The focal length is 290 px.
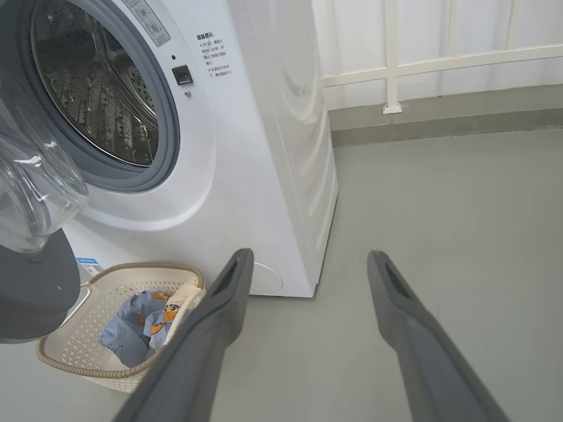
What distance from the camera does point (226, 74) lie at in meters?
0.33

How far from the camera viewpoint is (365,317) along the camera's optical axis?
1.729ft

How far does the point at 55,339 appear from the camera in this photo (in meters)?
0.53

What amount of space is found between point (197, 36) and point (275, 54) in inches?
4.68

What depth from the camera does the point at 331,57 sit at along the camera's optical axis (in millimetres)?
1075

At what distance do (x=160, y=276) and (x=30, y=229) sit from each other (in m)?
0.30

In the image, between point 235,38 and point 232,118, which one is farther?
point 232,118

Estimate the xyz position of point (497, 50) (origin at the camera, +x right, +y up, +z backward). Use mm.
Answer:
(720, 539, -901)

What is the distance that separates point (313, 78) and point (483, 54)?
72.4 cm

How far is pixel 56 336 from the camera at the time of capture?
536 millimetres

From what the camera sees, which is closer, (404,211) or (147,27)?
(147,27)

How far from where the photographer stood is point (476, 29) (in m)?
0.89

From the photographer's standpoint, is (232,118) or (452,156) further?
(452,156)

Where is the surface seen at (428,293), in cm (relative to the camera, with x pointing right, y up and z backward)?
(27.8, -15.7, -53.0)

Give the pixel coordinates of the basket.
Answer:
(72,363)

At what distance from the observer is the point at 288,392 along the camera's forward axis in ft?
1.52

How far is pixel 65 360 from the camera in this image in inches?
20.89

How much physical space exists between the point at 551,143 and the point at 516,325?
667 millimetres
